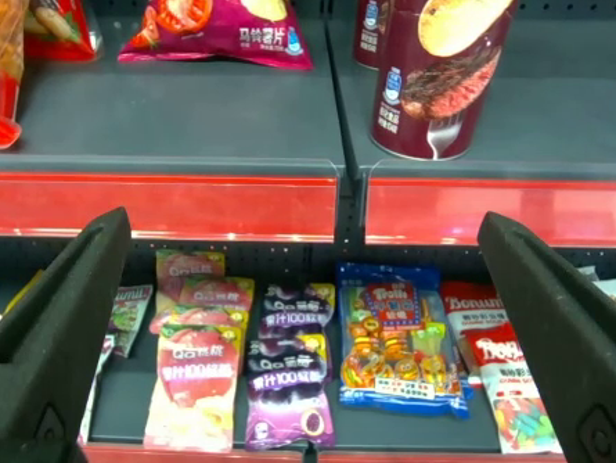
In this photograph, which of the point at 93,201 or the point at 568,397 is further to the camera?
the point at 93,201

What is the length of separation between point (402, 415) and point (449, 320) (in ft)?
0.529

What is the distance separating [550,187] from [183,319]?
1.622 ft

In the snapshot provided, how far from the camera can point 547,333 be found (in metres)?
0.098

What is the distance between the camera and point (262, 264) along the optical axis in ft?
2.339

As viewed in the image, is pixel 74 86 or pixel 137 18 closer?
pixel 74 86

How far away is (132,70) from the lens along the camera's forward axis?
1.253ft

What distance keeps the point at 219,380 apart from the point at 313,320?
0.159 m

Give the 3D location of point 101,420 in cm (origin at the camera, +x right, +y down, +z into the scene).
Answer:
(-26.0, 23.9, 55.0)

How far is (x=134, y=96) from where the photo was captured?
1.123ft

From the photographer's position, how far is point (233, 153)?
0.284 meters

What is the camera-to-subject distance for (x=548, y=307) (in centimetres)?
9.9

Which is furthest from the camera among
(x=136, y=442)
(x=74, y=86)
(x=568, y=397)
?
(x=136, y=442)

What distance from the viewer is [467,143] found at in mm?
291

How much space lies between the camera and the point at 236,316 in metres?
0.637

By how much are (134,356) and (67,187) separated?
1.324 feet

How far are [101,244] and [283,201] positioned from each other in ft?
0.575

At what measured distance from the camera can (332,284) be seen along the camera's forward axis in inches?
27.46

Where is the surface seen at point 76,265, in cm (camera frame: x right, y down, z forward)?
(-5.1, 0.7, 9.7)

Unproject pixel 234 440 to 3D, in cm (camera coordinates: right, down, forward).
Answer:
(-9.0, 25.4, 54.2)

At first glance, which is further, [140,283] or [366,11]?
[140,283]

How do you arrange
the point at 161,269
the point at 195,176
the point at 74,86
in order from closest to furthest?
the point at 195,176 < the point at 74,86 < the point at 161,269

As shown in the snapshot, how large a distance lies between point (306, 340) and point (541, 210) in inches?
16.17
